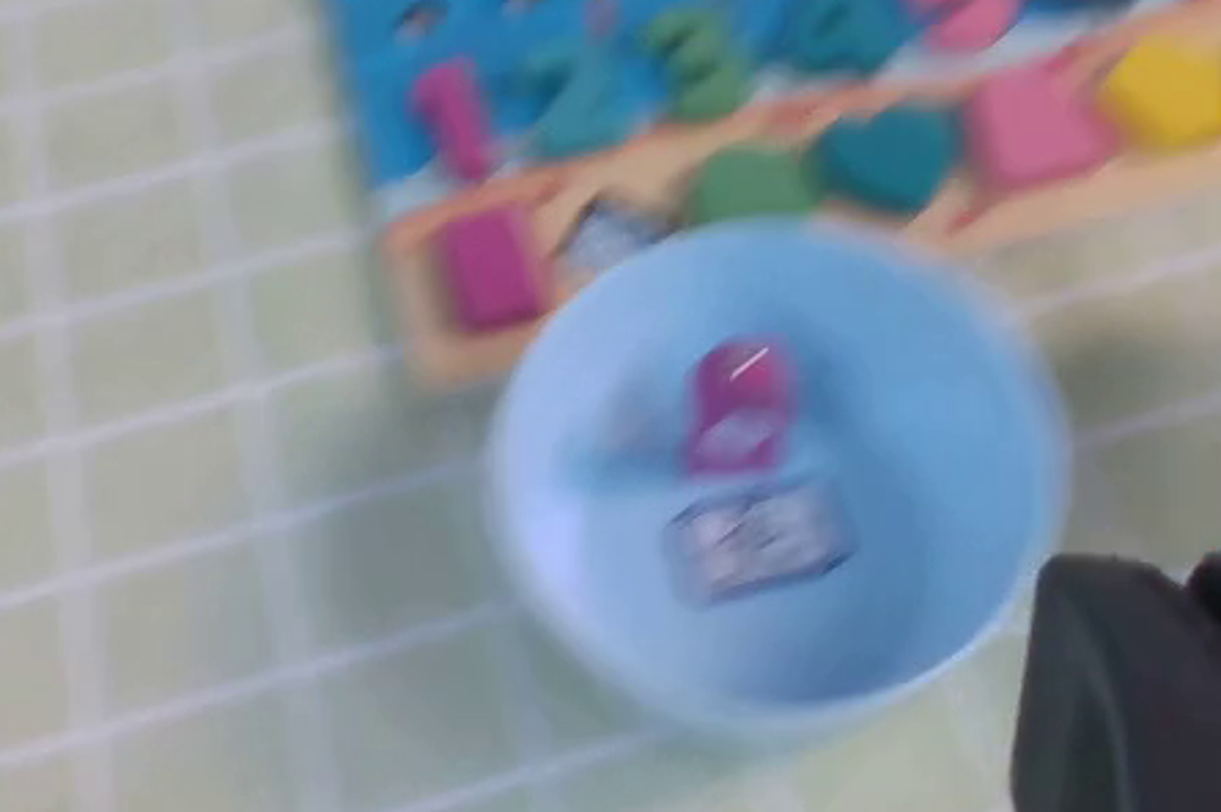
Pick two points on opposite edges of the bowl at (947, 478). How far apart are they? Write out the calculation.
Actual size ≈ 12.2 cm
Edges: (571, 649), (981, 293)
Size in pixels = √((981 − 571)² + (649 − 293)²) = 543 px
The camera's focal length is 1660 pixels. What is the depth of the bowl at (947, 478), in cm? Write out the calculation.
Distance = focal length × actual size / size in pixels = 1660 × 12.2 / 543 = 37.3 cm
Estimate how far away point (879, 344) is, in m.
0.395
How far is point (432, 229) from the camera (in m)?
0.446
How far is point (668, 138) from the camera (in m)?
0.458
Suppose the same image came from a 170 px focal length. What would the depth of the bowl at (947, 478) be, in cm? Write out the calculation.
Distance = focal length × actual size / size in pixels = 170 × 12.2 / 543 = 3.8 cm
